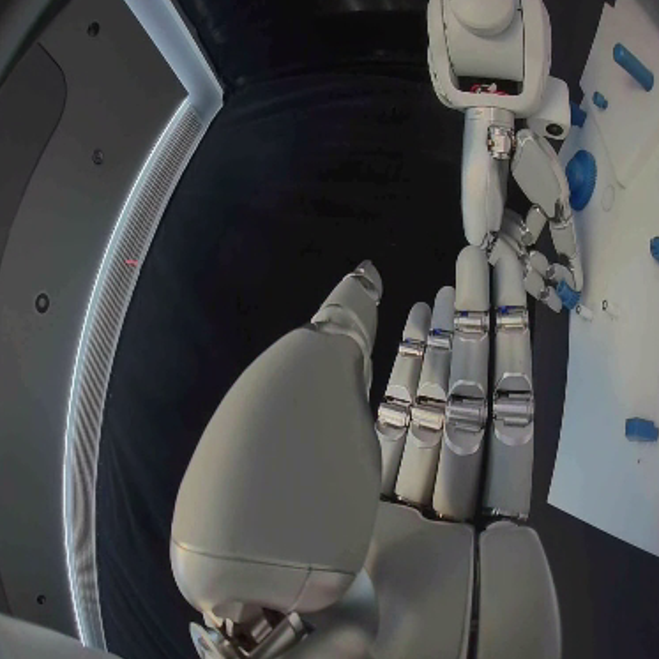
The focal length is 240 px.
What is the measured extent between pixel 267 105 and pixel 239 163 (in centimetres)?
33.1

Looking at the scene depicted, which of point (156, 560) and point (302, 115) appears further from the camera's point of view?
point (302, 115)

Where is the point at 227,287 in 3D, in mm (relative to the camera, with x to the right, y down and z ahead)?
(-350, -120, 786)

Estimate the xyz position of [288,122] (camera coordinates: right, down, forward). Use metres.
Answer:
(-0.184, -0.720, 0.911)

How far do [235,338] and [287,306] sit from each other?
18.7 cm

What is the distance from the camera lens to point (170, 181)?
1091mm

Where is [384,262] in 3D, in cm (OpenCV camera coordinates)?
(14.6, -14.7, 63.6)

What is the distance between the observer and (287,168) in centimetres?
83.4

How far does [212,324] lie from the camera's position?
768mm

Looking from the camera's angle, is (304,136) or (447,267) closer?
(447,267)

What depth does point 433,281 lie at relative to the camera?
0.583 m

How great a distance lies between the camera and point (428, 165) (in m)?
0.672

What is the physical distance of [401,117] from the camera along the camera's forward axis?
751mm

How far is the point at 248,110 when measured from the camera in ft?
3.466

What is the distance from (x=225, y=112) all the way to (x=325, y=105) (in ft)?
2.287

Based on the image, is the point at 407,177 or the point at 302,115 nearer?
the point at 407,177

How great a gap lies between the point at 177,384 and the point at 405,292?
31.15 inches

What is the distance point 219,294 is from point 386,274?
55.0 cm

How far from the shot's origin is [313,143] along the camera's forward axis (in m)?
0.828

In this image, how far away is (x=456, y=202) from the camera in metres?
0.616

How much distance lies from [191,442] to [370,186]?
874 mm
